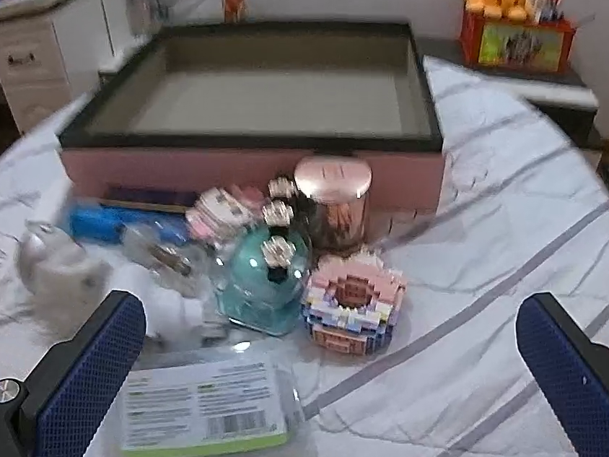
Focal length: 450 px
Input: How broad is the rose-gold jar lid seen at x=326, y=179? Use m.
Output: 0.04 m.
